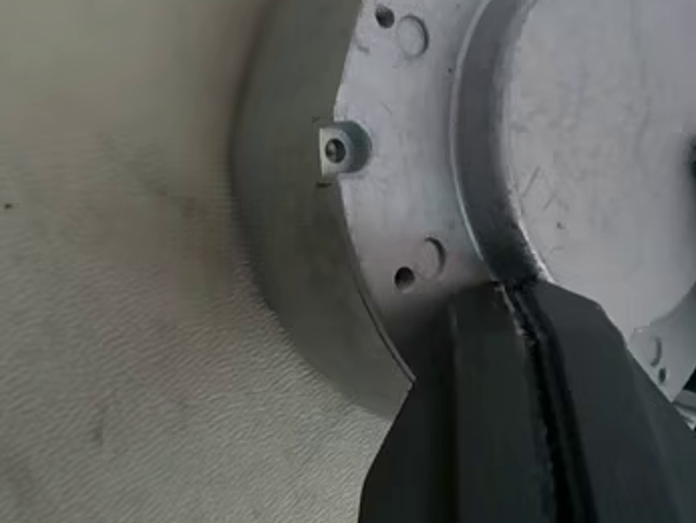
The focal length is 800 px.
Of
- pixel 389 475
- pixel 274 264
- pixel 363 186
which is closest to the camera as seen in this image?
pixel 389 475

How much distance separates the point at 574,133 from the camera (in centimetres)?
10.9

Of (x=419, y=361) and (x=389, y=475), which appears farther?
(x=419, y=361)

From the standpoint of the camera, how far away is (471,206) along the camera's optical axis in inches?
4.07

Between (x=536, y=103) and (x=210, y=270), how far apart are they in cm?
5.6

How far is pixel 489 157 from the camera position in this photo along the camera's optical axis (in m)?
0.10

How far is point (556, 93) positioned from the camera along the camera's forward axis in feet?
0.35

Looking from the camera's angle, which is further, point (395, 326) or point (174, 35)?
point (174, 35)

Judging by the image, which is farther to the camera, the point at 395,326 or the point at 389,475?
the point at 395,326

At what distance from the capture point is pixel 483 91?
0.10 m

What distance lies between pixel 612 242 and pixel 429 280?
0.109 ft

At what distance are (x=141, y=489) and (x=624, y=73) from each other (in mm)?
95

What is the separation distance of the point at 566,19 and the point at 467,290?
4.2 cm

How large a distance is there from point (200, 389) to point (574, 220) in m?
0.06

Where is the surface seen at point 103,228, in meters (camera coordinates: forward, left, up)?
(0.113, 0.033, 0.005)

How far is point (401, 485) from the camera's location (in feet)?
0.21

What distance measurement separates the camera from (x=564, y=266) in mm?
107

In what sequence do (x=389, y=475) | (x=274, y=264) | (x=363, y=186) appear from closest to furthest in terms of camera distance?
(x=389, y=475), (x=363, y=186), (x=274, y=264)

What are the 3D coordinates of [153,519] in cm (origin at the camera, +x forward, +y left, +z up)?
(11.9, 2.8, -3.7)

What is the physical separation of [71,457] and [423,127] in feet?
0.21

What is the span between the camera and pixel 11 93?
104 mm

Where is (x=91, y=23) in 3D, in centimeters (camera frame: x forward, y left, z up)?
(11.3, 3.5, 3.3)

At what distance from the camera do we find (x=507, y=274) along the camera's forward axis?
0.10 m
